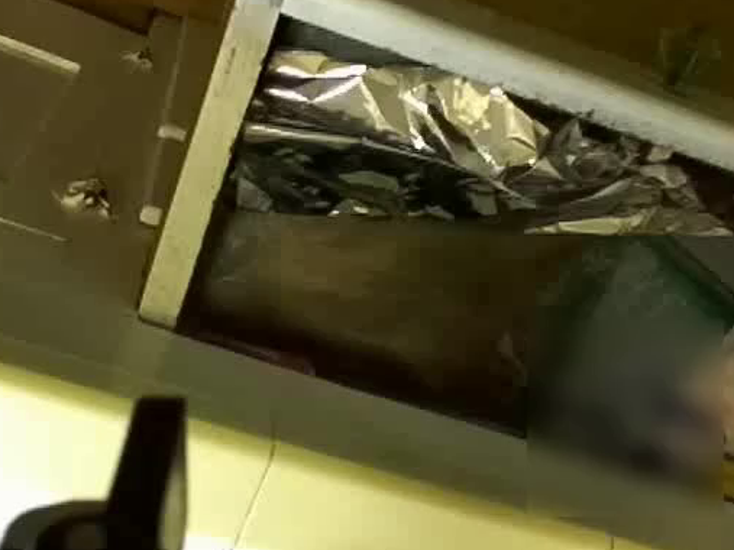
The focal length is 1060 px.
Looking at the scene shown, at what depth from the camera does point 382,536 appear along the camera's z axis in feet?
1.444

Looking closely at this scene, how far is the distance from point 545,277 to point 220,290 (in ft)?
0.618

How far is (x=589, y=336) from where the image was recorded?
0.648 meters

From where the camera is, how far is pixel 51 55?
86.8 cm

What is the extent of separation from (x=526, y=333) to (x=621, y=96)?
0.560 ft

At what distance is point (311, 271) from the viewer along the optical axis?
0.603 m

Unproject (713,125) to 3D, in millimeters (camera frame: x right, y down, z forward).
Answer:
(166, -72, 536)

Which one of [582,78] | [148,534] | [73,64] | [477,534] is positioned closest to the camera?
[148,534]

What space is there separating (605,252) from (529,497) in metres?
0.199

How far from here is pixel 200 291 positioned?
58.1cm

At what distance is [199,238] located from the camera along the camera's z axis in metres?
0.509

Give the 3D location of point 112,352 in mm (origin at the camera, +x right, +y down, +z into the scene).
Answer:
(-109, 33, 446)

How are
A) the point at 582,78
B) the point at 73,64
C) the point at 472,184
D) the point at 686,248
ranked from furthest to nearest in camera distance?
the point at 73,64
the point at 686,248
the point at 472,184
the point at 582,78

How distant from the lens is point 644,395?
66.3 cm

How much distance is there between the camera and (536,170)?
1.871ft

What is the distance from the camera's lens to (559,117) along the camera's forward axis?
0.555 m

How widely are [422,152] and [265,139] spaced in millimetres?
82

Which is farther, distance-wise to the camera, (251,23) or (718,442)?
(718,442)

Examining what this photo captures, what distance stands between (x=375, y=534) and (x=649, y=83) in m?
0.271

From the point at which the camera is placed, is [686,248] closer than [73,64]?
Yes

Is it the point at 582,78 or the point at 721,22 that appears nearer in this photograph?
the point at 582,78

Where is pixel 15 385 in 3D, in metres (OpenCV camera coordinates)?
(-0.134, 0.042, 0.394)

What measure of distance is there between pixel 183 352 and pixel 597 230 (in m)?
0.244
